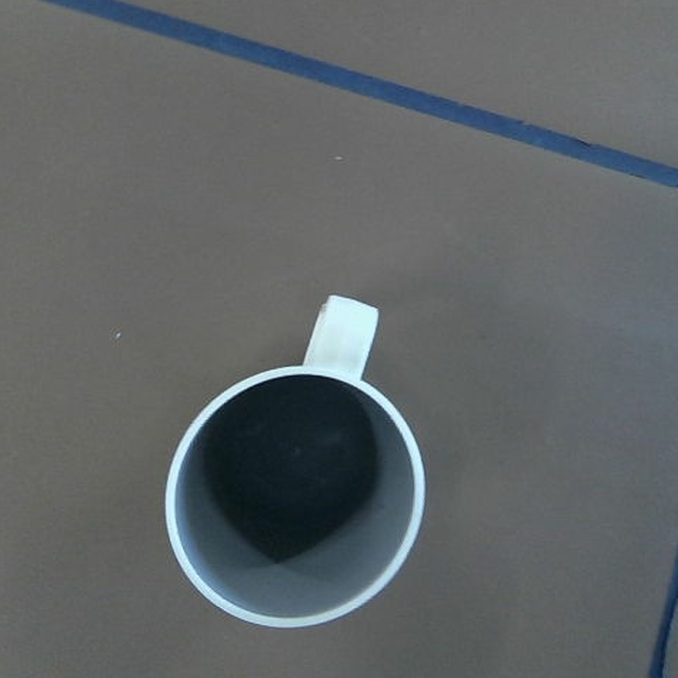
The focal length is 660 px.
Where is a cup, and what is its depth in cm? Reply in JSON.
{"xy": [296, 493], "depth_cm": 28.2}
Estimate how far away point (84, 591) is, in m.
0.283
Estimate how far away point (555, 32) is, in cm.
30.1
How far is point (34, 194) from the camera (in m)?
0.282
